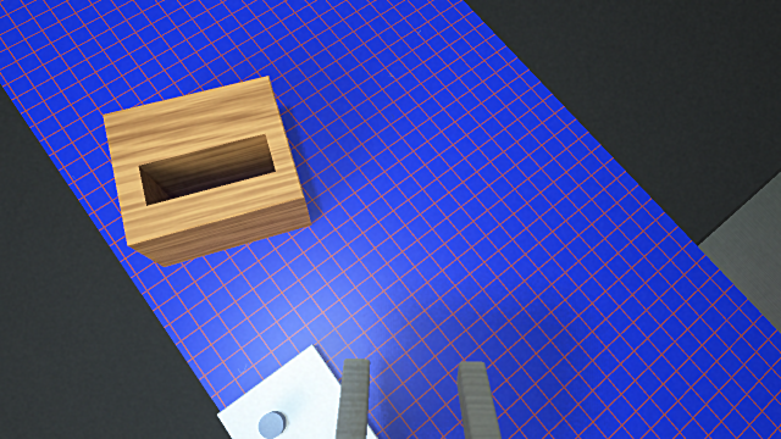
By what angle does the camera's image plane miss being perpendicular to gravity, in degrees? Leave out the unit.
18

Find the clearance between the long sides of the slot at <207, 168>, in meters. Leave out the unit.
0.017

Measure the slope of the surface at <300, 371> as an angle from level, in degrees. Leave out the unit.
0

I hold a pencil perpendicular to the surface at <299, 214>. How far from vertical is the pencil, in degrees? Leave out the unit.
90

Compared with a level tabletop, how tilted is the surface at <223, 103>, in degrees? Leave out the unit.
0

